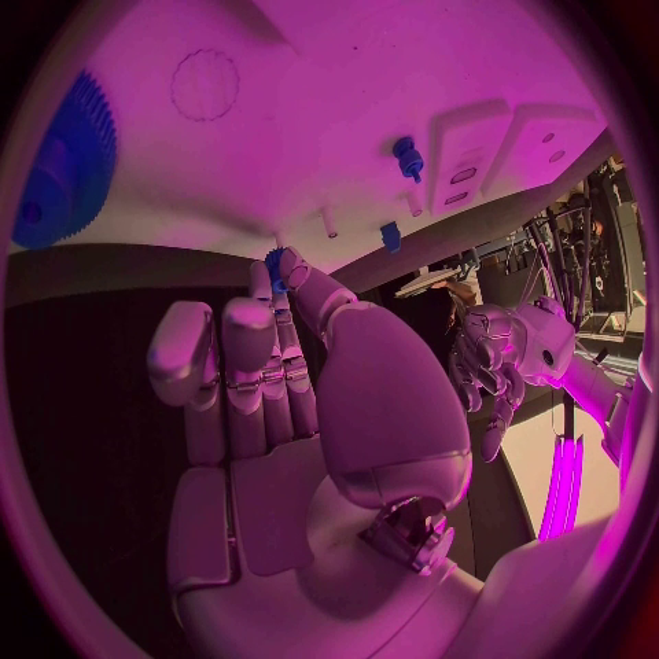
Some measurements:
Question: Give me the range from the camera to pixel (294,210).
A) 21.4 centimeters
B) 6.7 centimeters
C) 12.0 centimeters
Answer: C

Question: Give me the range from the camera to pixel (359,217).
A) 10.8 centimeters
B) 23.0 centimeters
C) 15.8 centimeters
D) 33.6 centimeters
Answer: C

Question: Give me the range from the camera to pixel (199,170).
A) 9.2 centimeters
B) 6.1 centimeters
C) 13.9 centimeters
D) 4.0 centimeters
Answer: B

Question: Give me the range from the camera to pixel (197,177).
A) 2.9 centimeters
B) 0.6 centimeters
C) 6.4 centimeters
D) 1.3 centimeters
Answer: C

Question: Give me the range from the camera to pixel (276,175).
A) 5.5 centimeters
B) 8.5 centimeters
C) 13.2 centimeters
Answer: B

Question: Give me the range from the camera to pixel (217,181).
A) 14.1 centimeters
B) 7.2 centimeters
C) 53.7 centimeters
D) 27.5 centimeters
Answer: B

